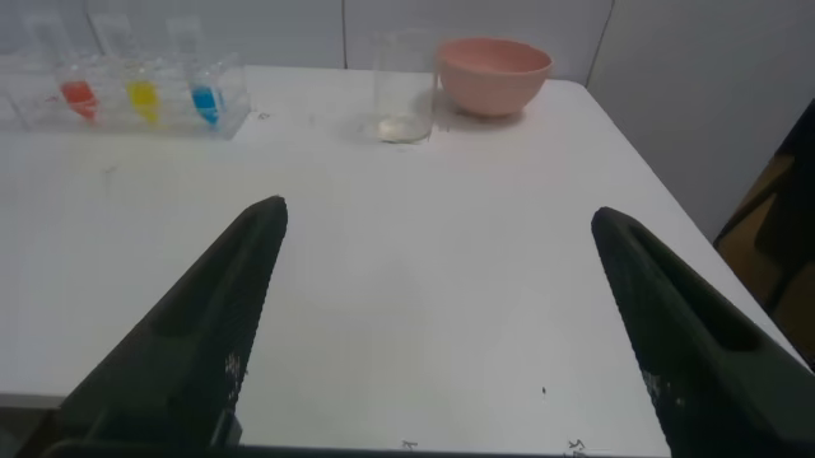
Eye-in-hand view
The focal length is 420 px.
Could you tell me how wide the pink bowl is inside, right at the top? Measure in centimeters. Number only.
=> 14.2
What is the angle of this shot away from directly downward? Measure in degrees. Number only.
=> 50
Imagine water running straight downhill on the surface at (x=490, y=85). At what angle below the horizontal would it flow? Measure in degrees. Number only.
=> 72
